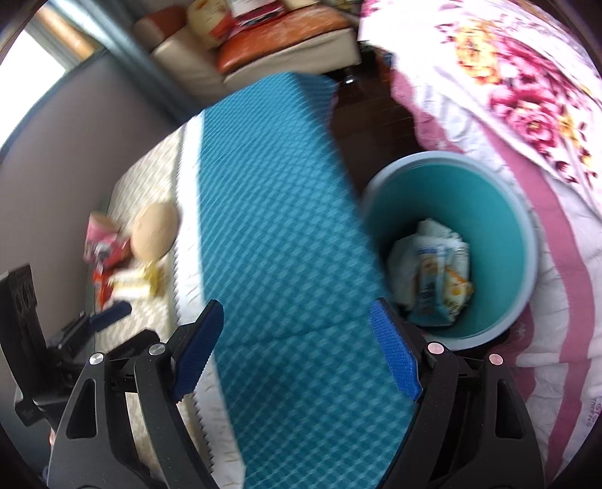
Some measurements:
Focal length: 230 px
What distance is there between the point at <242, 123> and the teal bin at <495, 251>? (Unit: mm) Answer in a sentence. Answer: The distance is about 434 millimetres.
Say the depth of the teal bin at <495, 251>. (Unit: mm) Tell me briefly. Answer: 250 millimetres or so.
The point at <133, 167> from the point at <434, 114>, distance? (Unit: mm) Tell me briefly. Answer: About 740 millimetres.
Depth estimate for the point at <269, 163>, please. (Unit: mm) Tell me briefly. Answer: 261 millimetres or so.
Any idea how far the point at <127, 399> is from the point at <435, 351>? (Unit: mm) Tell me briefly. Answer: roughly 403 millimetres
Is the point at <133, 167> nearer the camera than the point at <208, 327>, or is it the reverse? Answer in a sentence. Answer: The point at <208, 327> is the nearer one.
